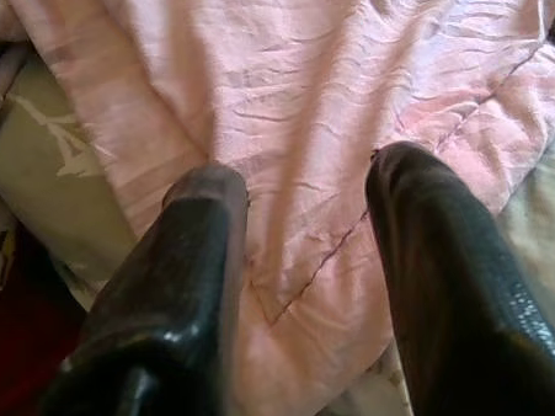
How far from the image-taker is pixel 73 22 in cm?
29.7

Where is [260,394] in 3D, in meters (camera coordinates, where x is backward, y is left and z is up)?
(-0.228, 0.009, -0.088)

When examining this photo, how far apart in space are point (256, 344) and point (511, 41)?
23.6 cm

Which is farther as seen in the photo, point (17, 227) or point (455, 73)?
point (17, 227)

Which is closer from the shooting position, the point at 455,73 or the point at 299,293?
the point at 299,293

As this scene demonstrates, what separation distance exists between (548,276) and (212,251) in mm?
215

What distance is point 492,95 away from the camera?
275 mm

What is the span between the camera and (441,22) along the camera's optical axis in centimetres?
29.9

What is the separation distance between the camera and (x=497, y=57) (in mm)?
291

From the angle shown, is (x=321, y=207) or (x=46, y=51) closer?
(x=321, y=207)

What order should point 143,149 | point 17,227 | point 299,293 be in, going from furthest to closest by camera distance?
point 17,227
point 143,149
point 299,293

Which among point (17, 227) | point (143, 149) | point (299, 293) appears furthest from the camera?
point (17, 227)

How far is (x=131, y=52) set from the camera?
28.8cm

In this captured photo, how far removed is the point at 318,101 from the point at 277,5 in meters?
0.080

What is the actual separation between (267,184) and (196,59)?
8.6 centimetres

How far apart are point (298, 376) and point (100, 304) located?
16.7 cm

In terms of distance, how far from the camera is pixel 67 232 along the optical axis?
0.308 meters

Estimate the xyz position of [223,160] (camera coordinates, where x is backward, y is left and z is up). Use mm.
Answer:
(-253, 28, 24)

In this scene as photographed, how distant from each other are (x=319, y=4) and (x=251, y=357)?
214 mm

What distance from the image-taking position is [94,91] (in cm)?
29.0

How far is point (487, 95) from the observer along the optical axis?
27.5cm

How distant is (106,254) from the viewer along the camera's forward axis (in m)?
0.297

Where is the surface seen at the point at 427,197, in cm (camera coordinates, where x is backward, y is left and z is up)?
(-7.5, -2.3, 0.2)
